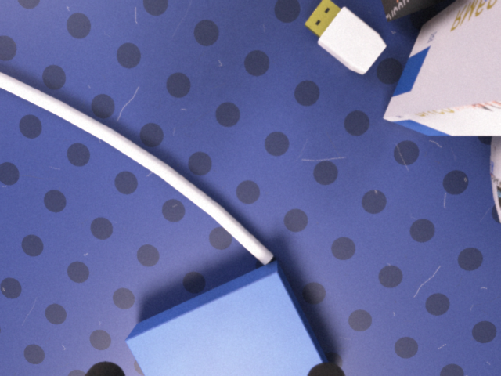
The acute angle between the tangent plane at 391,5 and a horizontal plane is 90 degrees.
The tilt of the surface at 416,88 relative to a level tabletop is 90 degrees.
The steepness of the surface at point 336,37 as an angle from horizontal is 0 degrees.
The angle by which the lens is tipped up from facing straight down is 9 degrees.
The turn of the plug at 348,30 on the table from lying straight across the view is 38 degrees.
